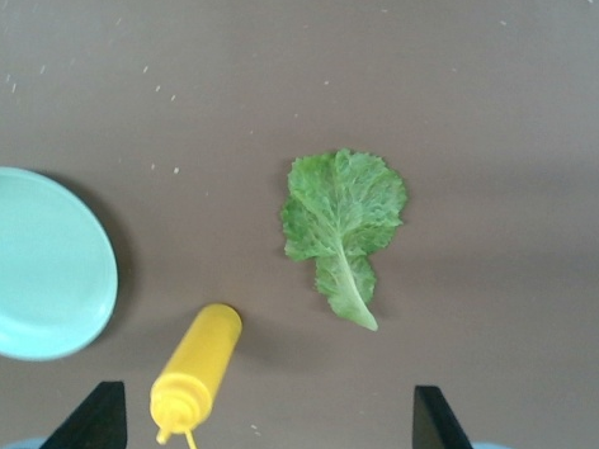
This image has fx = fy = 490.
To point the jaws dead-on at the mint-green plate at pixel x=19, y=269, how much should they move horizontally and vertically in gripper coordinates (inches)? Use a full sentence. The alignment correction needed for the mint-green plate at pixel x=19, y=269 in the gripper's own frame is 11.1 in to the left and 1.3 in down.
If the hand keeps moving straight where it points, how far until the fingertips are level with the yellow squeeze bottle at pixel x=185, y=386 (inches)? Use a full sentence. The forward distance from the fingertips along the approach axis to the yellow squeeze bottle at pixel x=185, y=386 is 7.6 in.
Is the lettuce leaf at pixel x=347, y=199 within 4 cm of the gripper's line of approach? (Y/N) N.
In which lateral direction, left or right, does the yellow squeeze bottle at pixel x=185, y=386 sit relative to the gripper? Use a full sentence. The side of the gripper that the yellow squeeze bottle at pixel x=185, y=386 is on is the left.
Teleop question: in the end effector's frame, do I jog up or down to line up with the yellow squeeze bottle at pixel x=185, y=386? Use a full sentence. For pointing at the yellow squeeze bottle at pixel x=185, y=386, the required vertical shift in the gripper's own frame is down.
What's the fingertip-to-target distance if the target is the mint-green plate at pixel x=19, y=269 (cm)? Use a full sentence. From the end effector fingertips to the mint-green plate at pixel x=19, y=269 it is 44.2 cm.
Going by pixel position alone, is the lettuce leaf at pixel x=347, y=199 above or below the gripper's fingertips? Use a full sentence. In the picture, the lettuce leaf at pixel x=347, y=199 is above the gripper's fingertips.
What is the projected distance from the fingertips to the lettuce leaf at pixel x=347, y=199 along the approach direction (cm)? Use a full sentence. Looking down the gripper's axis, the fingertips are behind the lettuce leaf at pixel x=347, y=199 by 29.2 cm.
